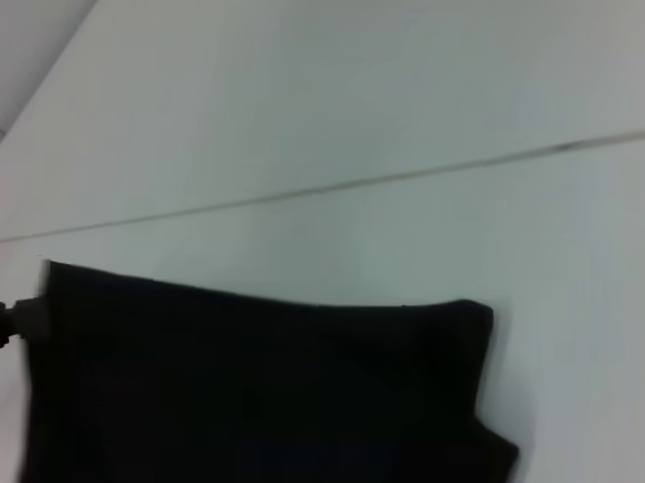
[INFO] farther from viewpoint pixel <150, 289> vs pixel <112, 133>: Pixel <112, 133>
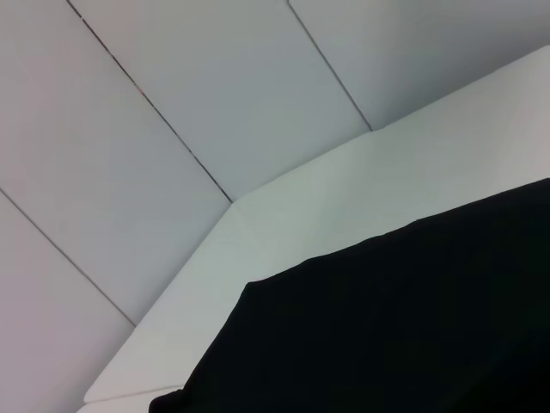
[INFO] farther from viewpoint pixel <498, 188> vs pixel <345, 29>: Pixel <345, 29>
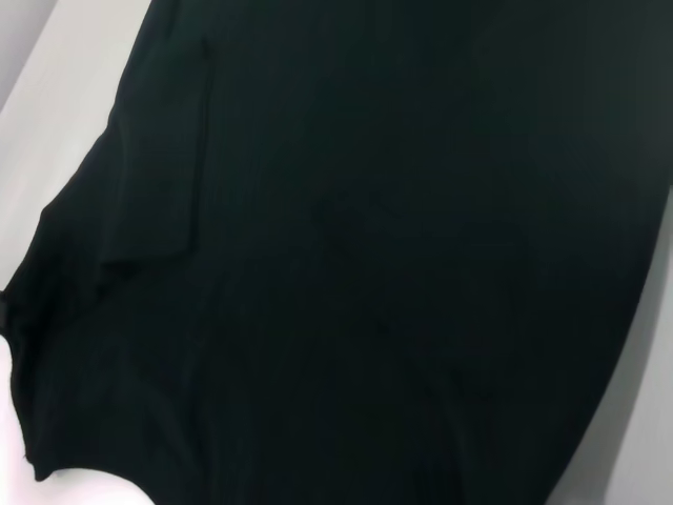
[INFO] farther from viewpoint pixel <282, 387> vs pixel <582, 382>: Pixel <282, 387>
